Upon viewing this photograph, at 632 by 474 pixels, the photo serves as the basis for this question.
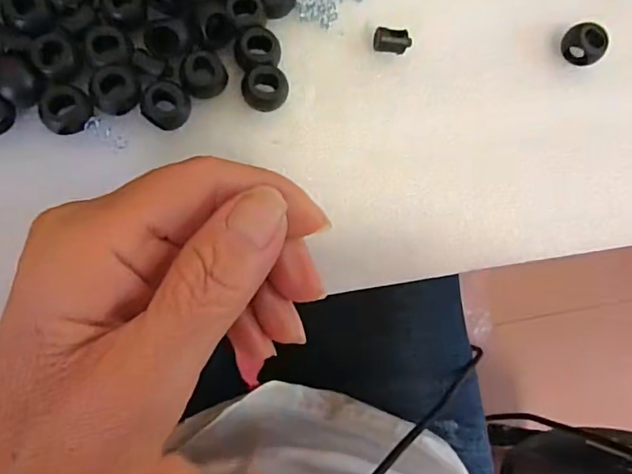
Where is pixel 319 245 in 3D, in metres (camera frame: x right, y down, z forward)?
(0.001, 0.003, 0.203)

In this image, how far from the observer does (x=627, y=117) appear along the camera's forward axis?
0.23m

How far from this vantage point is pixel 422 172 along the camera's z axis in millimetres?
210

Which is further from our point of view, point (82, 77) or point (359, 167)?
point (359, 167)

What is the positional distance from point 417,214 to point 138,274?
0.12 metres

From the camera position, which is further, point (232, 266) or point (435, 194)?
point (435, 194)

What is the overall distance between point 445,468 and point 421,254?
0.21 meters

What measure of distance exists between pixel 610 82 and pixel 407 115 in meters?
0.10

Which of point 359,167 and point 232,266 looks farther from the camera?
point 359,167

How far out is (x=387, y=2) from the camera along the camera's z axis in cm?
21.2

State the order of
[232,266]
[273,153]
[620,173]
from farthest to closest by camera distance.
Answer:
[620,173] > [273,153] > [232,266]

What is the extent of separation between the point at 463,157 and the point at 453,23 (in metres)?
0.06

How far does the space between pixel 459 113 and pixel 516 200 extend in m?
0.04

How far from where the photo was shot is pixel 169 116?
18.5 cm

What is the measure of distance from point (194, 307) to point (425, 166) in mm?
123

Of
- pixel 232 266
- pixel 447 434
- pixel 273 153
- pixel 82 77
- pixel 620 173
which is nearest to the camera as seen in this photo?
pixel 232 266

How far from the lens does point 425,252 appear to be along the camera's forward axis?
0.21 metres

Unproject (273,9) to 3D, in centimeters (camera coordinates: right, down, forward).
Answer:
(-1.7, -8.8, 19.5)

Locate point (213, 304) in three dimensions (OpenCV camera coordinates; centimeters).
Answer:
(-2.5, 1.6, 12.6)

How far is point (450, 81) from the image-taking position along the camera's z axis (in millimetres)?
215

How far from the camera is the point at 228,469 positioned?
11.00 inches

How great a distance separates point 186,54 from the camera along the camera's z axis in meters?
0.18

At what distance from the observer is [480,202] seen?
214mm
